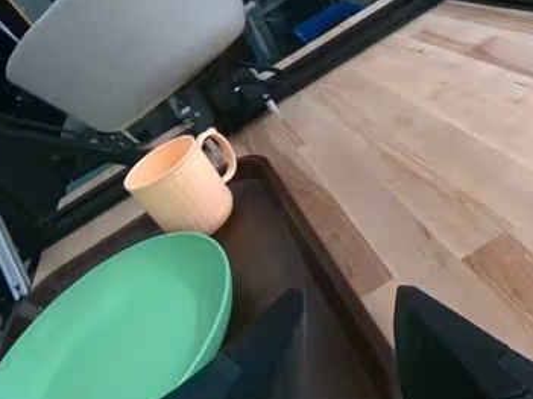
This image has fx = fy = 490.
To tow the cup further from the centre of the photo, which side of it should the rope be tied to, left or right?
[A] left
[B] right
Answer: A
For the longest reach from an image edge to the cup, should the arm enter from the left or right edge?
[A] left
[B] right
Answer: B
